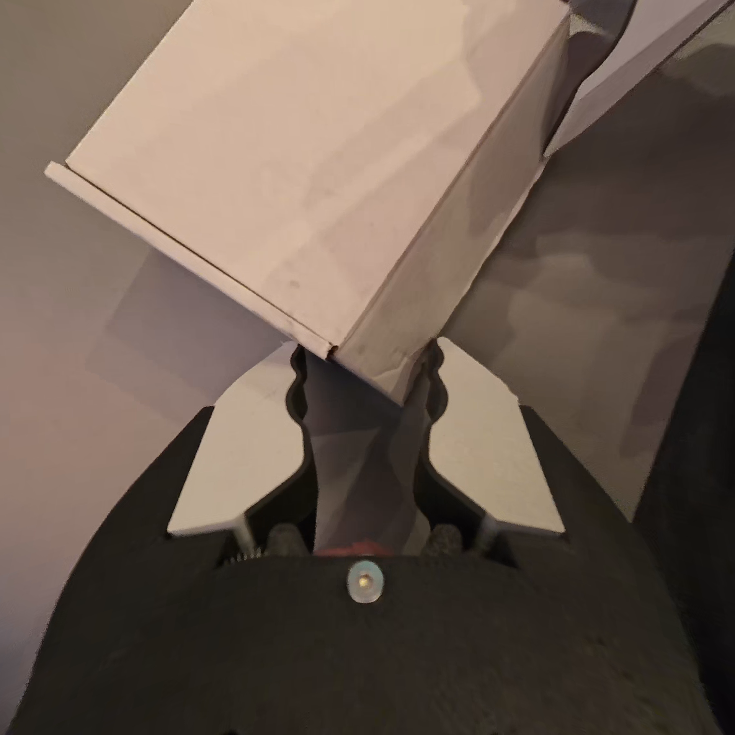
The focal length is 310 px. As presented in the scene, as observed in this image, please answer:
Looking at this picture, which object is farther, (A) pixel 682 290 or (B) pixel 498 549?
(A) pixel 682 290

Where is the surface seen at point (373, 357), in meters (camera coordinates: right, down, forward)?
(0.002, -0.004, 0.112)

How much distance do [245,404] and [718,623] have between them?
22.6cm

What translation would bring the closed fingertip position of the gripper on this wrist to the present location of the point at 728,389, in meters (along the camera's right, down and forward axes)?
(0.180, 0.021, 0.011)

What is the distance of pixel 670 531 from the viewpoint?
0.501 feet

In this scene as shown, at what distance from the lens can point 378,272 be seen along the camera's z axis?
100 millimetres

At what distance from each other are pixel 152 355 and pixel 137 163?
8.4 cm

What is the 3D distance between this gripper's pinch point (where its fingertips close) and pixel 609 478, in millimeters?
138

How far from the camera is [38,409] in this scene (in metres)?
0.144

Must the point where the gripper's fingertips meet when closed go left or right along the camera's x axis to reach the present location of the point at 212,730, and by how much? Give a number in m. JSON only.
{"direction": "left", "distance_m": 0.018}

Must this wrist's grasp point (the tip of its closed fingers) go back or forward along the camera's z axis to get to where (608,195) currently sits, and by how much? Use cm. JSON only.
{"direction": "forward", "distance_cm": 2.0}

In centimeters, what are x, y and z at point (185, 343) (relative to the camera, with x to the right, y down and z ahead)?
(-8.7, -1.1, 14.8)

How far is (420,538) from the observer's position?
0.148 meters

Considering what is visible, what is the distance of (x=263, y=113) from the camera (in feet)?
0.327

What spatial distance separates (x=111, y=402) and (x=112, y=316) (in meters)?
0.041

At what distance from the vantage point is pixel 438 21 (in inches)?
4.14

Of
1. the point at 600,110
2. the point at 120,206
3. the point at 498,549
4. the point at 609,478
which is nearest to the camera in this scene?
the point at 498,549

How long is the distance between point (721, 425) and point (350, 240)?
20.0cm

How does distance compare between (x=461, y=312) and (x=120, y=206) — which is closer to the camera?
(x=120, y=206)

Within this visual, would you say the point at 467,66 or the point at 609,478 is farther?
the point at 609,478

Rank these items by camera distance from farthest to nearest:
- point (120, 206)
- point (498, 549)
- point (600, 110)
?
1. point (600, 110)
2. point (120, 206)
3. point (498, 549)

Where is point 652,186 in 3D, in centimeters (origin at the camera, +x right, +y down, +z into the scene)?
(15.1, -9.6, 16.4)

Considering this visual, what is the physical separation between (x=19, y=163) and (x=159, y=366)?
0.120 metres

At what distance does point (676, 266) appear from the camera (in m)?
0.162

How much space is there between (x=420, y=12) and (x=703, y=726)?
0.181 m

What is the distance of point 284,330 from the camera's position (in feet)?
0.319

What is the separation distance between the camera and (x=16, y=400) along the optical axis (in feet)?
0.470
